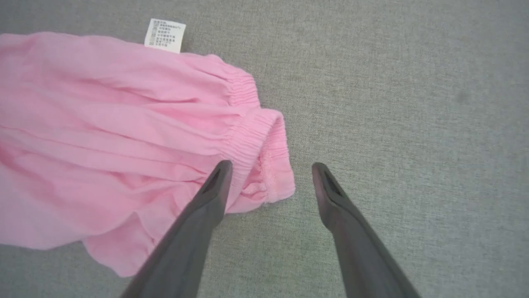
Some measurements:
Would the label go between two walls 4 centimetres apart? Reply YES or NO. -> YES.
Range to the label? Round it. Spell it out. -> Fourteen centimetres.
how far away is the garment from the camera in this shot
Round it. Spell it out. -> Thirteen centimetres.
